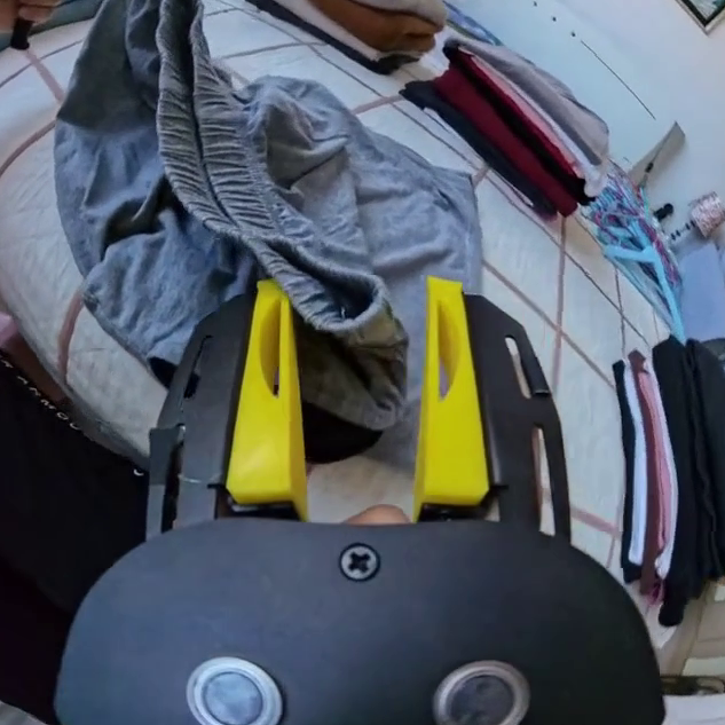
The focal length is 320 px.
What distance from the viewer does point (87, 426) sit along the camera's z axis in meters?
0.20

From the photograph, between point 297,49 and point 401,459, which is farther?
point 297,49

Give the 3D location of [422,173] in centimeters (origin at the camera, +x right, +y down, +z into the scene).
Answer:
(6.0, -18.8, 28.5)

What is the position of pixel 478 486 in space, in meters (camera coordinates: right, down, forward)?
(0.025, 0.027, 0.065)

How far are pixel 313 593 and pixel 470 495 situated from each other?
37 millimetres

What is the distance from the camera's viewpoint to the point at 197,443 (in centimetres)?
7.0

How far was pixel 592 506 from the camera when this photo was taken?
26.3 centimetres

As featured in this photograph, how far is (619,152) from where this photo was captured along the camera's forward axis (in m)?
1.17

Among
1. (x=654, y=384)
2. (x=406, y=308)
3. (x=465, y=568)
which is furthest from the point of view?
(x=654, y=384)

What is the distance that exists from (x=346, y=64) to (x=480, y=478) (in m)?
0.54

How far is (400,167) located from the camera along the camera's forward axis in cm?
27.7

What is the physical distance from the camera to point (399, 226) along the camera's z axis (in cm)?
25.1

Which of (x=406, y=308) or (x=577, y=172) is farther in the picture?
(x=577, y=172)

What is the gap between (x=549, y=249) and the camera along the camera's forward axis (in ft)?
1.27

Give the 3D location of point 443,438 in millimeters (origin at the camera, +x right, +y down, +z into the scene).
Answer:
(19, 18, 73)

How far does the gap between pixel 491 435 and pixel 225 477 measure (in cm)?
6.2

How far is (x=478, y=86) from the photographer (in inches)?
12.56

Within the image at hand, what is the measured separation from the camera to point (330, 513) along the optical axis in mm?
181

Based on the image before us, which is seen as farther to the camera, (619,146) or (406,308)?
(619,146)

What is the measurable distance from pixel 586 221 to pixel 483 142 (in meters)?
0.34

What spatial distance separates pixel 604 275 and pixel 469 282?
39.6 centimetres

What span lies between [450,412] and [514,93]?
456 mm

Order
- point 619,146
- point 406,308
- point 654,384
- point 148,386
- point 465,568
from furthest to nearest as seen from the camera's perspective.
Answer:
point 619,146
point 654,384
point 406,308
point 148,386
point 465,568
